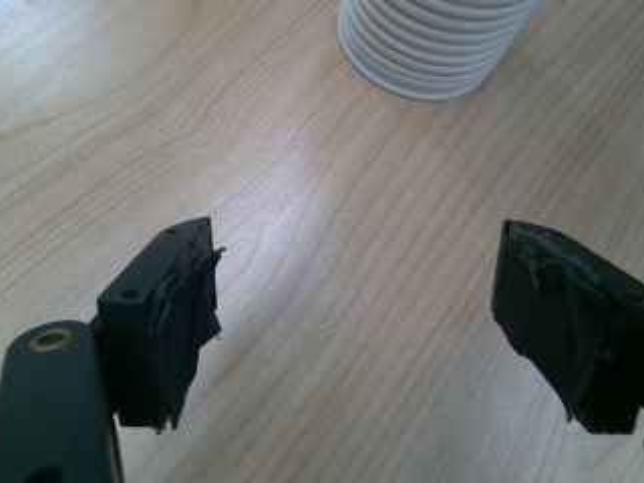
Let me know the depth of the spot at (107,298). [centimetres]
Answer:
6.7
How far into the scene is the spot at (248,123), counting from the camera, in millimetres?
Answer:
169
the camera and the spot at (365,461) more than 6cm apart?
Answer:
yep
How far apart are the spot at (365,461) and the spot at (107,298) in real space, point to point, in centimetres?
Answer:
9.8
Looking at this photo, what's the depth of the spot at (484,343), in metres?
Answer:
0.151
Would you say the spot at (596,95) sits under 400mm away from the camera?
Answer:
yep
